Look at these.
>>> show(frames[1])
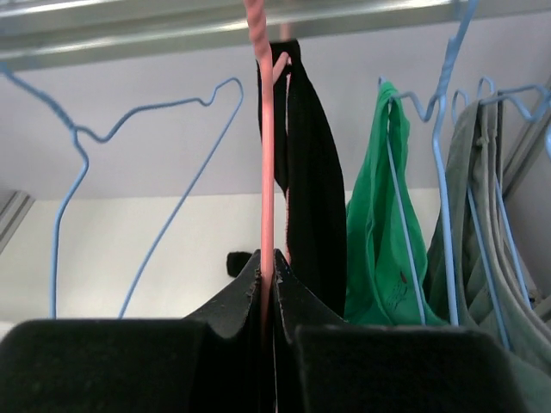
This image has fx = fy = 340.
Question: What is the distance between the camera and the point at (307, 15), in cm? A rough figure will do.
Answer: The camera sees the point at (307, 15) at a depth of 16cm.

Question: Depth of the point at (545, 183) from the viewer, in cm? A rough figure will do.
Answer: The estimated depth of the point at (545, 183) from the camera is 55cm.

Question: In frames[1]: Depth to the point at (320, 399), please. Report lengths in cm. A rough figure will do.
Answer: The estimated depth of the point at (320, 399) from the camera is 3cm.

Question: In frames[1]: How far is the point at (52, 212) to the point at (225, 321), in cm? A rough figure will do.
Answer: The real-world distance between the point at (52, 212) and the point at (225, 321) is approximately 90cm.

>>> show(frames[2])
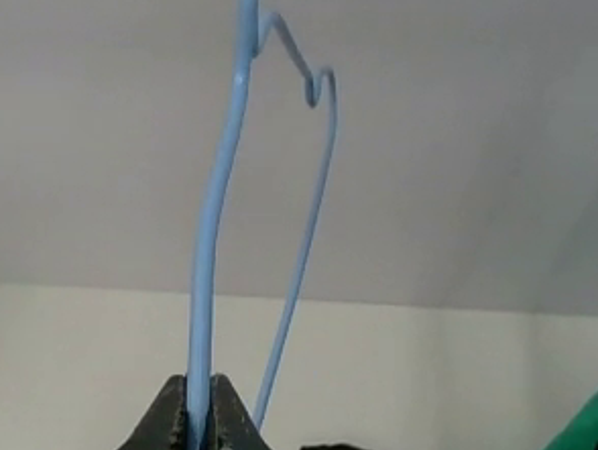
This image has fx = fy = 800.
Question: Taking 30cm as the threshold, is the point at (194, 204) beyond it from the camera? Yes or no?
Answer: yes

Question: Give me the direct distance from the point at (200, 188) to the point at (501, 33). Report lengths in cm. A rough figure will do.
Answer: The 3D distance between the point at (200, 188) and the point at (501, 33) comes to 26cm.

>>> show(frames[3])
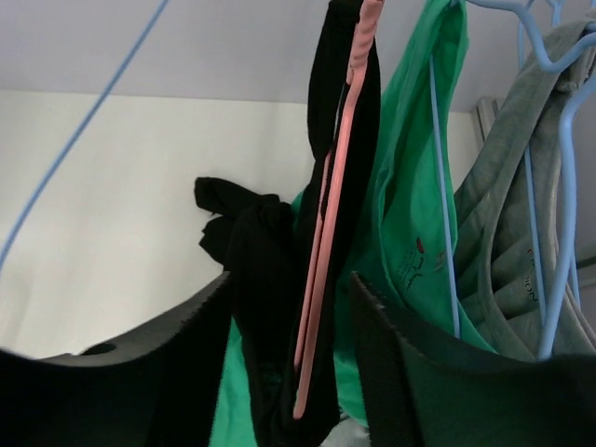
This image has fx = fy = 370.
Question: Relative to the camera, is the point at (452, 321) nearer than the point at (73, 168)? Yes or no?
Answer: yes

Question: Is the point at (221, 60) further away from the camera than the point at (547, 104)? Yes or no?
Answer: yes

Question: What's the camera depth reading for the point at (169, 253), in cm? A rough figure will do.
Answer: The range from the camera to the point at (169, 253) is 54cm.

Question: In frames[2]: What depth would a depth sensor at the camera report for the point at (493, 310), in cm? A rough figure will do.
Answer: The point at (493, 310) has a depth from the camera of 73cm.

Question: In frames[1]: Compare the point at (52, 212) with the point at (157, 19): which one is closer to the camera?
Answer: Of the point at (52, 212) and the point at (157, 19), the camera is closer to the point at (157, 19).

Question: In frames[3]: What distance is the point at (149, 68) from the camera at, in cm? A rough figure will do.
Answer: The distance from the camera to the point at (149, 68) comes out to 57cm.

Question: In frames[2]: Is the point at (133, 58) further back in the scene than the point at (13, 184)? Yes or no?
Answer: no

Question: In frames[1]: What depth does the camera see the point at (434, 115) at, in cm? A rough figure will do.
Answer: Looking through the camera, the point at (434, 115) is about 56cm away.

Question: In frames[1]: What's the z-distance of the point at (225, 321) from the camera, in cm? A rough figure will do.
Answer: Seen from the camera, the point at (225, 321) lies at a depth of 7cm.

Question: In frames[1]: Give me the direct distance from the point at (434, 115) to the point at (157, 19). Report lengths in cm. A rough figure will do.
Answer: In the real scene, the point at (434, 115) and the point at (157, 19) are separated by 52cm, point to point.

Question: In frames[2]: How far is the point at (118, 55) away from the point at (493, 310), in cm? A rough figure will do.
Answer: Measured in 3D, the distance from the point at (118, 55) to the point at (493, 310) is 39cm.

